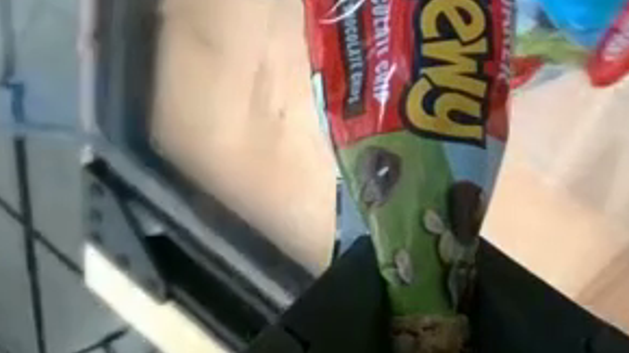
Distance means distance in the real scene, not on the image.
Euclidean distance the spot at pixel (74, 334) to the spot at pixel (24, 341): 39 centimeters
which farther the spot at pixel (111, 226) or the spot at pixel (311, 304): the spot at pixel (111, 226)
camera range to the red-and-green Chewy granola bar at pixel (406, 33): 9 centimeters
distance from camera to the spot at pixel (24, 341): 354 centimeters
distance camera to the spot at pixel (74, 334): 331 centimeters
farther item, the spot at pixel (480, 16) vs the spot at pixel (18, 163): the spot at pixel (18, 163)
the spot at pixel (502, 282) z distance from camera: 8 centimeters
